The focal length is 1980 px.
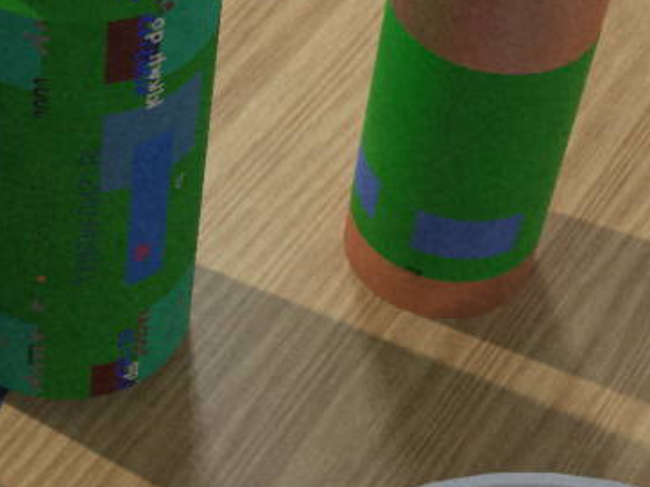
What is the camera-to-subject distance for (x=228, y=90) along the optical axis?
1.890 feet

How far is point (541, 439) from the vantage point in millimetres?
505

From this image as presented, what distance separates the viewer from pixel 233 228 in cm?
54.1

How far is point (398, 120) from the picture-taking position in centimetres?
48.6

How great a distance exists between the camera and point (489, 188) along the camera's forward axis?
0.491m

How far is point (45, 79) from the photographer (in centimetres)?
40.7

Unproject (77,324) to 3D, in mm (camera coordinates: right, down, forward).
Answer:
(-58, 19, 467)

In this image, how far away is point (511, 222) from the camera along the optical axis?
1.654ft

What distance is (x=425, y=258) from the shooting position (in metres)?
0.511

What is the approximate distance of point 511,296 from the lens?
53.4 cm
